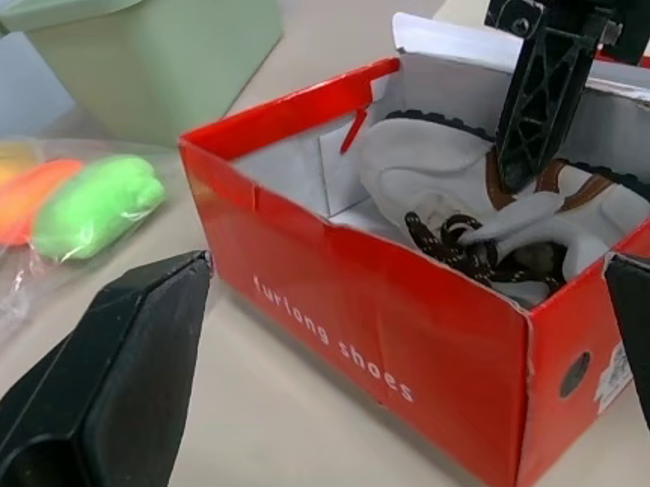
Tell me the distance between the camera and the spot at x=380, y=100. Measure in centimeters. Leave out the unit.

32.6

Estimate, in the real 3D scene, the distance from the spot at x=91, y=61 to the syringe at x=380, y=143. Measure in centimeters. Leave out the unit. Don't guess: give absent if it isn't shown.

absent

